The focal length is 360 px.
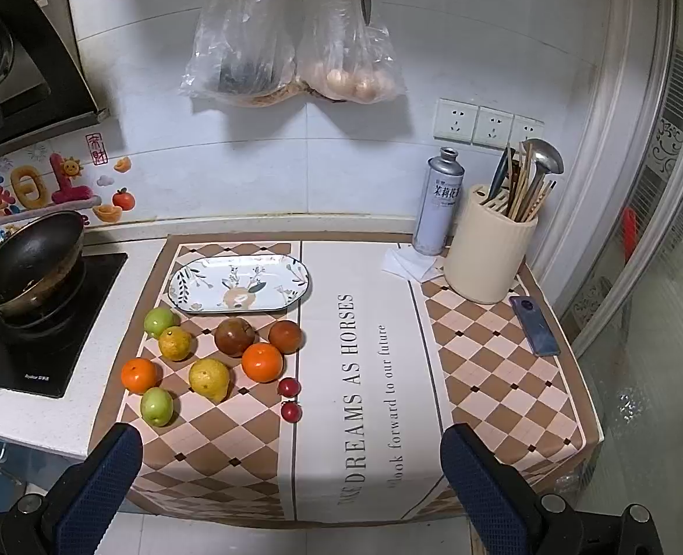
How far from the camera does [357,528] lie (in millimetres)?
995

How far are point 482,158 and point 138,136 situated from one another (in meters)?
0.756

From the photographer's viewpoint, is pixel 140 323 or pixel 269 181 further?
pixel 269 181

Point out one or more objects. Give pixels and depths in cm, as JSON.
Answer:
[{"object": "empty oval plate", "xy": [238, 284], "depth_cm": 70.0}, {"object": "phone", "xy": [533, 325], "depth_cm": 67.3}]

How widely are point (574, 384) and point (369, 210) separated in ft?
1.941

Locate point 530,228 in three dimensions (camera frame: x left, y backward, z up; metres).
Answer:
(-0.351, -0.598, 0.098)

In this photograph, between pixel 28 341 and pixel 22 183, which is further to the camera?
pixel 22 183

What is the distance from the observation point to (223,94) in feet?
1.703

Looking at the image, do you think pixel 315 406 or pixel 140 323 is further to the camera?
pixel 140 323

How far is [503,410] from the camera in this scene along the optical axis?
0.536 meters

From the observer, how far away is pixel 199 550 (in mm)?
866

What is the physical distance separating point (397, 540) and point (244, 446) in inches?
34.63

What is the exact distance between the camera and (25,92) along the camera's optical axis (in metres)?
0.431

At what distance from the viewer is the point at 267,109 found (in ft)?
2.146

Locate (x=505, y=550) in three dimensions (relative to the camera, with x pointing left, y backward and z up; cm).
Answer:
(-4.4, -6.2, -6.3)

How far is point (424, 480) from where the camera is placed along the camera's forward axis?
466 millimetres

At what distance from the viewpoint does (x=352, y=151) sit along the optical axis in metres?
0.736

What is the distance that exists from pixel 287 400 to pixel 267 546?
2.658ft
